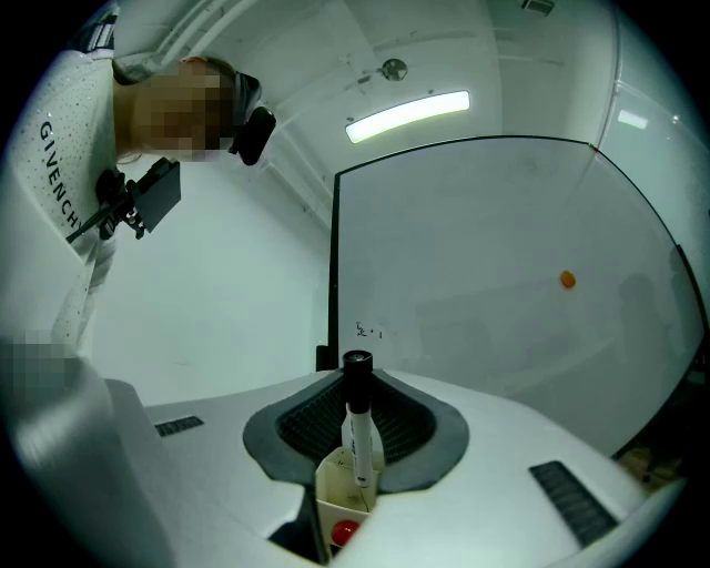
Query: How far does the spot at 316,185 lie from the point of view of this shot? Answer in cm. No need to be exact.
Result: about 233 centimeters
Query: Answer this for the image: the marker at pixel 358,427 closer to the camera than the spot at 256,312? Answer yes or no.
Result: yes
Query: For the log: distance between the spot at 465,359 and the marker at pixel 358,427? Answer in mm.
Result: about 191 millimeters
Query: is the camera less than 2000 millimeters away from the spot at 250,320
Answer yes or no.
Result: yes
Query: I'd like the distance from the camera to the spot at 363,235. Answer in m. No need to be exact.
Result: about 0.37 meters
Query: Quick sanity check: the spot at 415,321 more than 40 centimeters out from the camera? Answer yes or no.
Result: no
